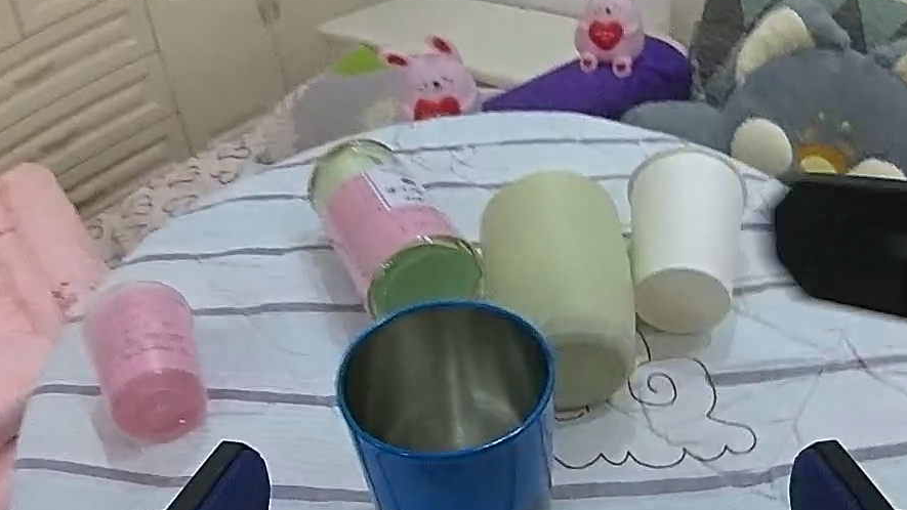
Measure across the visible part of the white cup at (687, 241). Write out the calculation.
True span ≈ 10.6 cm
Opposite edges: (687, 146), (687, 335)
Apparent span = 335 - 146 = 189 px
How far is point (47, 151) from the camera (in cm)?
146.0
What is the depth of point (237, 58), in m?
1.84
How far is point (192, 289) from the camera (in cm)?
39.0
